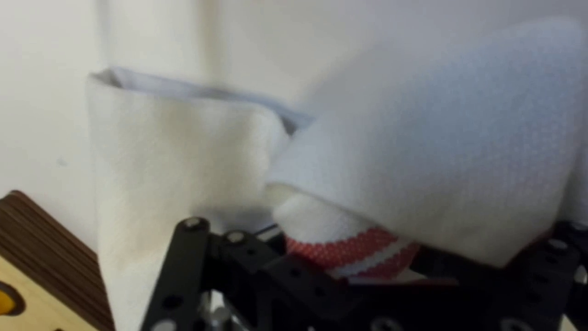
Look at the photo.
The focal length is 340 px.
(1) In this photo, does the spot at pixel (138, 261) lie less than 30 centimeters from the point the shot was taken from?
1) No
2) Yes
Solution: 2) Yes
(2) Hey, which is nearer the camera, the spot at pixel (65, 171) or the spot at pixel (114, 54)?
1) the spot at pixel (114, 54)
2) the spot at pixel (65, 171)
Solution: 1) the spot at pixel (114, 54)
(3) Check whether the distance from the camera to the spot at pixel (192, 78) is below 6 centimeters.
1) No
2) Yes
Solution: 1) No
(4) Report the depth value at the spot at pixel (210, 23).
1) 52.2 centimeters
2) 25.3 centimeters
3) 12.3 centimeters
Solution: 3) 12.3 centimeters
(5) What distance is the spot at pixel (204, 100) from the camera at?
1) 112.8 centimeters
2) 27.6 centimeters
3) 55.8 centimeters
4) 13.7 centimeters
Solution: 4) 13.7 centimeters
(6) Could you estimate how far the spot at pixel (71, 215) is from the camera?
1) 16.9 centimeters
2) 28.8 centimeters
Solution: 1) 16.9 centimeters
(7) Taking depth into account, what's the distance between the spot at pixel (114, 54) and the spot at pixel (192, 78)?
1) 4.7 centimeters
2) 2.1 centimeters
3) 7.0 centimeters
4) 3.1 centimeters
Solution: 4) 3.1 centimeters
